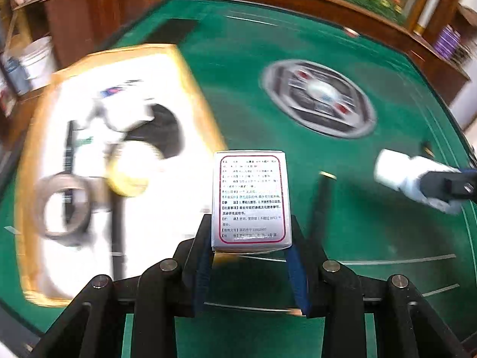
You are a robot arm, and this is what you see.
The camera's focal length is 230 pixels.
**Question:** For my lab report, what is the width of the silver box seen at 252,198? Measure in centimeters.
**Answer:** Best guess: 3.3 centimeters.

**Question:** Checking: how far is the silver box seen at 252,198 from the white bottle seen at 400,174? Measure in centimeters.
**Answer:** About 12.5 centimeters.

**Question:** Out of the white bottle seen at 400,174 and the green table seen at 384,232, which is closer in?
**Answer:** That's the white bottle.

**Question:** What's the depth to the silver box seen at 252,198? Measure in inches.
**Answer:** I'd say 3.9 inches.

